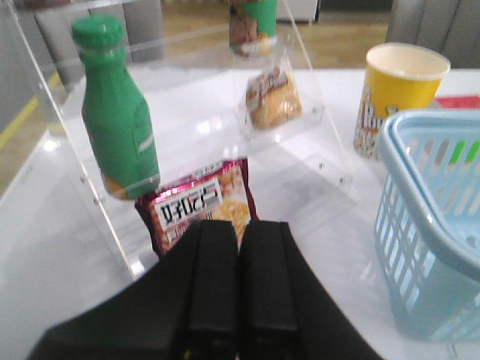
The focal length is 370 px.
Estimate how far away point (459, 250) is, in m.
0.278
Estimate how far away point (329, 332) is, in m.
0.070
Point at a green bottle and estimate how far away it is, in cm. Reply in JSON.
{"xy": [115, 114], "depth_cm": 35.5}
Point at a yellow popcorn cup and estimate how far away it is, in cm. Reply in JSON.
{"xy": [395, 74], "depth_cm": 52.5}
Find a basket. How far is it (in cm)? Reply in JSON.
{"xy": [427, 224], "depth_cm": 30.2}
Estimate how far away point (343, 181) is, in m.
0.606
